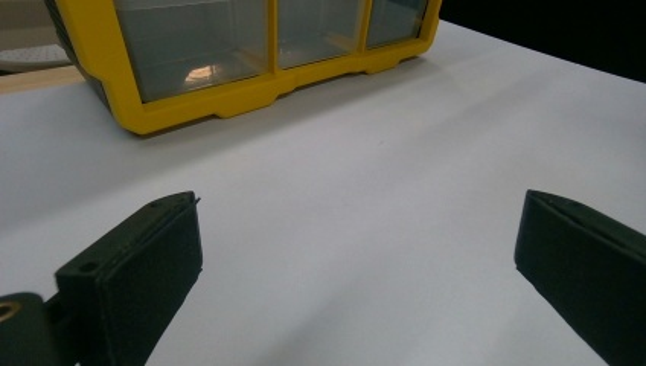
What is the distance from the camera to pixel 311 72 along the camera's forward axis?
0.327 m

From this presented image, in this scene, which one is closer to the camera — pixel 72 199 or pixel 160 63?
pixel 72 199

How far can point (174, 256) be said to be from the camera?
0.076m

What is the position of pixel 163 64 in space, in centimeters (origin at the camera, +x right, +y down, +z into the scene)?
(-11.4, -8.5, 23.7)

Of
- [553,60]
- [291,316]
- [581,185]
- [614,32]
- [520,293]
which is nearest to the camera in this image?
[291,316]

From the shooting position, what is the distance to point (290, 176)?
23.3cm

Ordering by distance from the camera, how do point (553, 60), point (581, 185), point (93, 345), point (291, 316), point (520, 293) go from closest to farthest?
point (93, 345), point (291, 316), point (520, 293), point (581, 185), point (553, 60)

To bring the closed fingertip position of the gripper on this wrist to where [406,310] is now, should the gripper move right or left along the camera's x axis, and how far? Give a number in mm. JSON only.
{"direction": "right", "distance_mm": 31}

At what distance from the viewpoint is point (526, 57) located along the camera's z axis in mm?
512

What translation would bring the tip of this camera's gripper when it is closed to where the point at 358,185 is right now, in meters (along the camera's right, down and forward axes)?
(0.016, -0.005, 0.121)

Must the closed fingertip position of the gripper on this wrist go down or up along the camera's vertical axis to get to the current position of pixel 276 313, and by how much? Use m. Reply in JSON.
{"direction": "down", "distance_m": 0.055}

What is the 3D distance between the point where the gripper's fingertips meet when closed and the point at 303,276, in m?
0.076

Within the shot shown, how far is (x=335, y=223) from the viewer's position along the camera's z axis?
203 mm

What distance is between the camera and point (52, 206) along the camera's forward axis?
190mm

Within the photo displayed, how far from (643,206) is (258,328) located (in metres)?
0.292

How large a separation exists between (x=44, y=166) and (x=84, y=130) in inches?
1.80

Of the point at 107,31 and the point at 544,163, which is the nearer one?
the point at 107,31

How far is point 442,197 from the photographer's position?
23.2cm

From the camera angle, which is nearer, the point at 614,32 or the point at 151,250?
the point at 151,250

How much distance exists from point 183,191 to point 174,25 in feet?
0.380

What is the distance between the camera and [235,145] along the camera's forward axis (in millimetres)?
255

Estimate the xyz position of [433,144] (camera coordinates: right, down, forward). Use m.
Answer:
(0.097, -0.033, 0.285)

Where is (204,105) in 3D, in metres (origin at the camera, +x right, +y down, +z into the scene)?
(-0.092, -0.060, 0.261)

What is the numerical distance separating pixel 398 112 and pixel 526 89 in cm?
20.2

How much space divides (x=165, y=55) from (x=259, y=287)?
7.04 inches

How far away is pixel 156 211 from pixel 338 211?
0.143m

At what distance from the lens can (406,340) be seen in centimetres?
15.1
